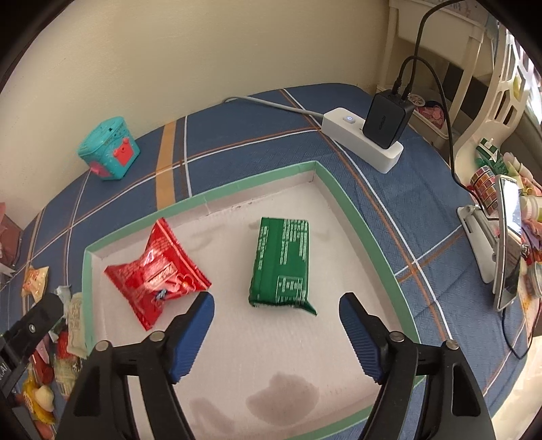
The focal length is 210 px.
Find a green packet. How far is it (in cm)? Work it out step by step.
Location: (279, 281)
Opposite edges: (282, 305), (295, 219)
Apparent span = sqrt((295 - 282)**2 + (305 - 219)**2) = 87 px
Actual span ~ 6.9 cm
Depth = focal length * actual span / apparent span = 210 * 6.9 / 87 = 16.7 cm
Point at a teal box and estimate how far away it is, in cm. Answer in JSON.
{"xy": [110, 149], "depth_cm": 21.4}
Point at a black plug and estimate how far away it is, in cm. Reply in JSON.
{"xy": [390, 112], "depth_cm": 17.0}
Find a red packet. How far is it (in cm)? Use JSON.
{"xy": [164, 274], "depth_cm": 14.8}
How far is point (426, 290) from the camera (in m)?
0.16
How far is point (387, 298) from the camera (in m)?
0.15
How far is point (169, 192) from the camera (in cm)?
22.6
